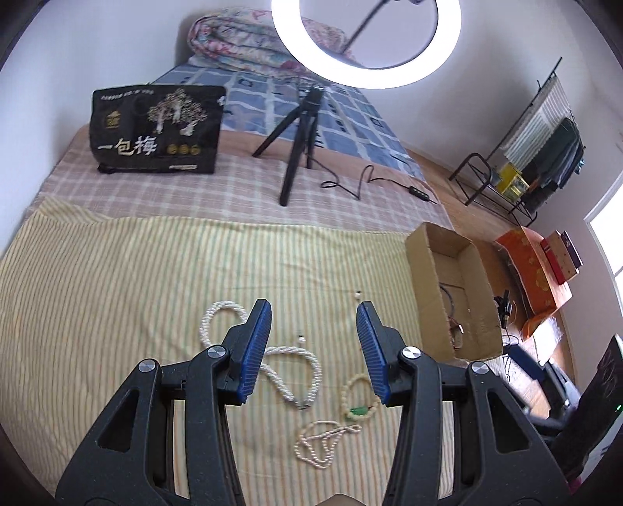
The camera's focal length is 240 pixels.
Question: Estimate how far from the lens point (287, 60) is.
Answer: 79.7 cm

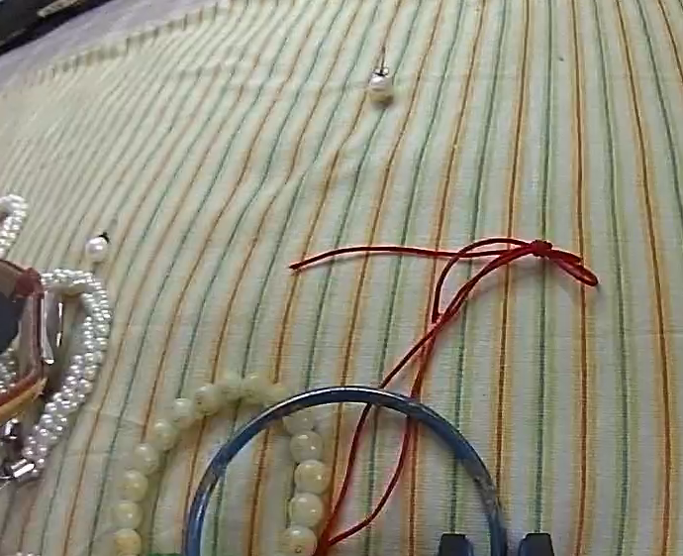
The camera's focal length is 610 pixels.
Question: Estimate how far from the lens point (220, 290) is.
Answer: 17.1 cm

